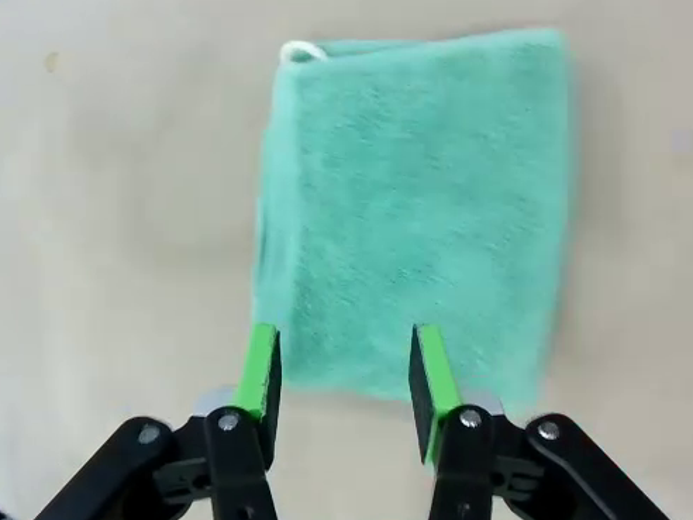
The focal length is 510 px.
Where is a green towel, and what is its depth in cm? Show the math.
Pixel: (416, 158)
Endpoints: (402, 399), (422, 43)
Size in pixels = sqrt((422 - 402)^2 + (399 - 43)^2) = 357 px
True size ≈ 19.7 cm
Distance from the camera = focal length * true size / size in pixels = 510 * 19.7 / 357 = 28.1 cm
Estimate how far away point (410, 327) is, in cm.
26.3
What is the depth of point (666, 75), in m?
0.228
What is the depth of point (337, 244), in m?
0.283
